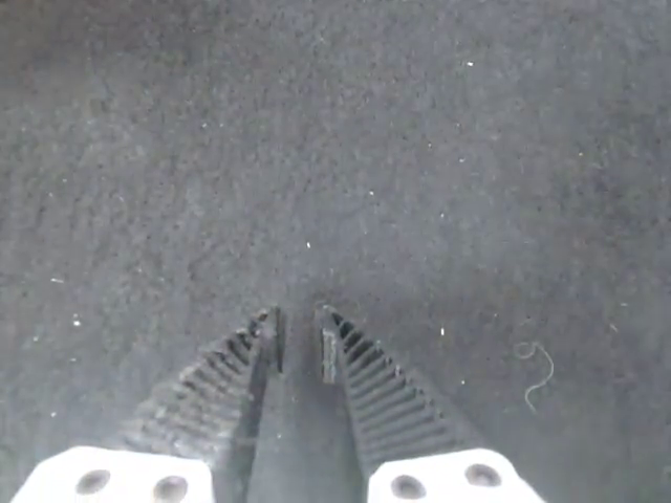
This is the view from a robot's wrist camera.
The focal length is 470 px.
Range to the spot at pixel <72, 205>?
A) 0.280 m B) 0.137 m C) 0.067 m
B
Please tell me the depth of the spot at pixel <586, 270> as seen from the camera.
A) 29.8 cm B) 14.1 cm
B
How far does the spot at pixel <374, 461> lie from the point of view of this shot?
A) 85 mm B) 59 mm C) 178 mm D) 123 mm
A
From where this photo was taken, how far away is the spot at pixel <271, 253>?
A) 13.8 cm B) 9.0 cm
A
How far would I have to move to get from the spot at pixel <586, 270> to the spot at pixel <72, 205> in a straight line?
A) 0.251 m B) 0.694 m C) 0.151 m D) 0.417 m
C
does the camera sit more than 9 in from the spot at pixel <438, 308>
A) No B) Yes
A
